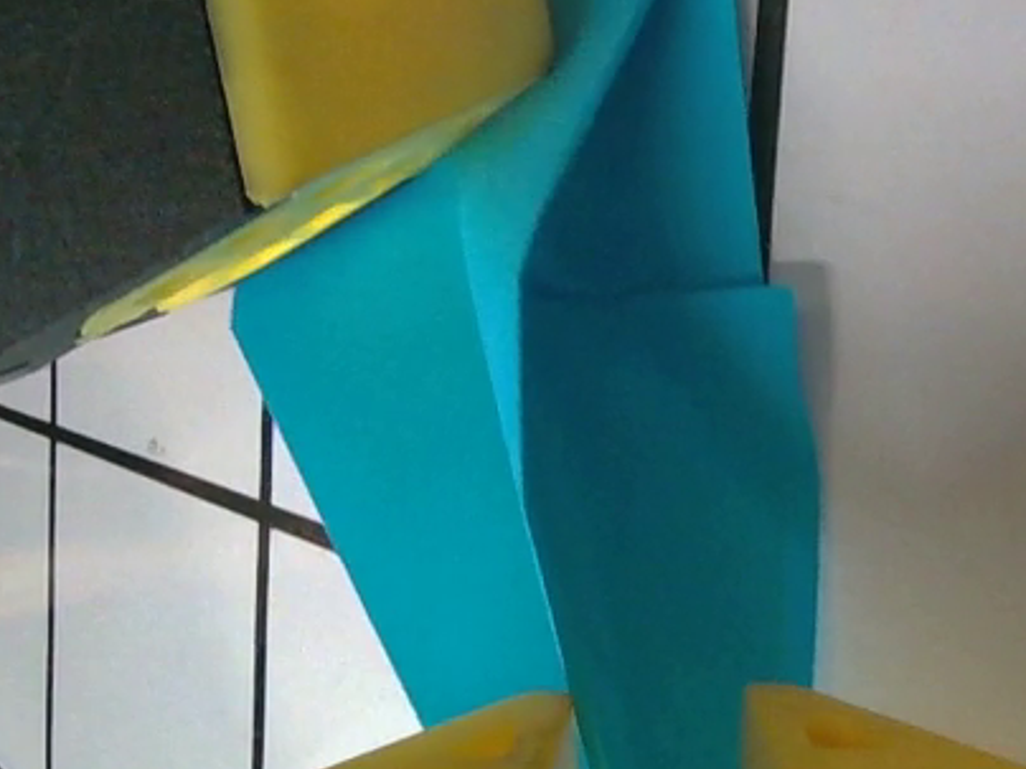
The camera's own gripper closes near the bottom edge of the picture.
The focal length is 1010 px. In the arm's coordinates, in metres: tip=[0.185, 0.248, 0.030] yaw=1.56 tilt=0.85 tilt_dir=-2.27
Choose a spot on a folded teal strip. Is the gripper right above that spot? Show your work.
Folded teal strip: at (661, 488)
Where the gripper would land: (772, 694)
Gap right in the image ≈ -0.012 m
Gap up in the image ≈ 0.022 m
Image right, in the arm's axes = (cos(yaw), sin(yaw)) = (cos(1.56), sin(1.56)) = (0.011, 1.000)
Image up, in the arm's axes = (-sin(yaw), cos(yaw)) = (-1.000, 0.011)
Move = gap right * image right + gap up * image up = -0.012 * (0.011, 1.000) + 0.022 * (-1.000, 0.011) = (-0.022, -0.012) m
Target = tip + move = (0.185, 0.248) + (-0.022, -0.012) = (0.163, 0.236) m
Distance to move = sqrt((-0.022)^2 + (-0.012)^2) = 0.025 m
Lined up (within 0.02 m)? 0.025 >= 0.02, so no
